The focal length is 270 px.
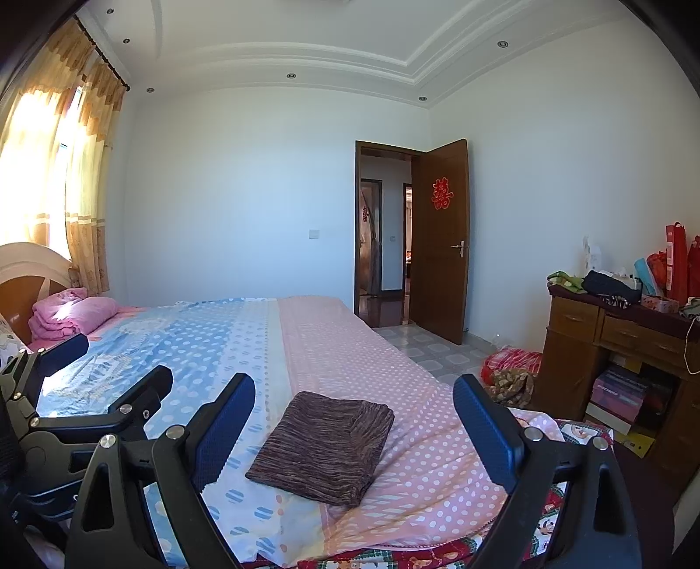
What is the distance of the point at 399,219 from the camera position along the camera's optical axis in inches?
177.41

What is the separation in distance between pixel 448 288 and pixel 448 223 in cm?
65.1

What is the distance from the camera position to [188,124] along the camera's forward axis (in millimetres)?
1939

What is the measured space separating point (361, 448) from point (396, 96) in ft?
11.051

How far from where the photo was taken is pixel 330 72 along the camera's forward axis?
6.404ft

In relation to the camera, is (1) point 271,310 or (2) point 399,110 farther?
(2) point 399,110

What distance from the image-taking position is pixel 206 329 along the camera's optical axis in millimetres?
1097

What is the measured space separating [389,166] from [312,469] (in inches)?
185.68

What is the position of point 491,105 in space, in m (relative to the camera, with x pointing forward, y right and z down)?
(1.689, 1.247, -1.763)

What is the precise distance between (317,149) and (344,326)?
2109 mm

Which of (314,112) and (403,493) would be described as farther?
(314,112)

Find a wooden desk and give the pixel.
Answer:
(613, 346)

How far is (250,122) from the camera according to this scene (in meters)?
2.153

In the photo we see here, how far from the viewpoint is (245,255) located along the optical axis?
2.442m

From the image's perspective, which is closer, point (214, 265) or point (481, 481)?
point (481, 481)

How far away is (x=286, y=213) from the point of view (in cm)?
248.9

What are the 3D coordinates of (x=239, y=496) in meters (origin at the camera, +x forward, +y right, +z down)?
(0.318, -0.183, 0.313)

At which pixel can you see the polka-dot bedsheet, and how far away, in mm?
(350, 358), 859 mm

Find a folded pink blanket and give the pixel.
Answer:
[72, 314]

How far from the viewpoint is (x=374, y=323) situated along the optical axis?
3.336 metres
